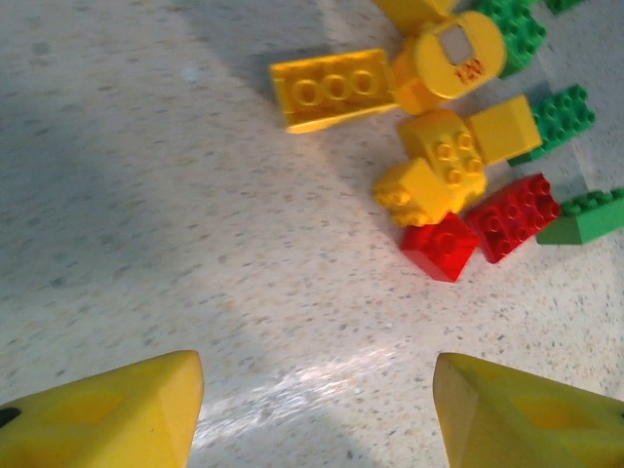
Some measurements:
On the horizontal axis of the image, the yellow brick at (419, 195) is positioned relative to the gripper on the right.
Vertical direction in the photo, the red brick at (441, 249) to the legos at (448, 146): up.
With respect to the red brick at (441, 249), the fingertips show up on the left side of the frame.
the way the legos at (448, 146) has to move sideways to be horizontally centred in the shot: left.
